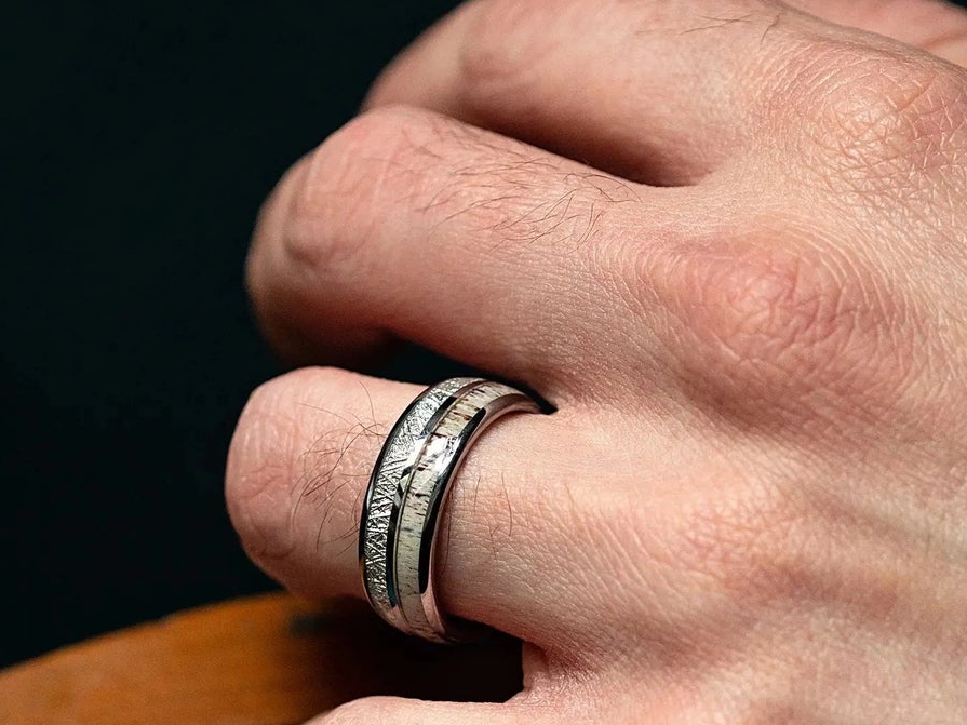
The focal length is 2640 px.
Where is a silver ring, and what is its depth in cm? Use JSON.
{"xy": [422, 496], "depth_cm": 21.2}
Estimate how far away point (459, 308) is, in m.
0.221
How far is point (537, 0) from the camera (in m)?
0.233
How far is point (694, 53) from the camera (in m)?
0.222
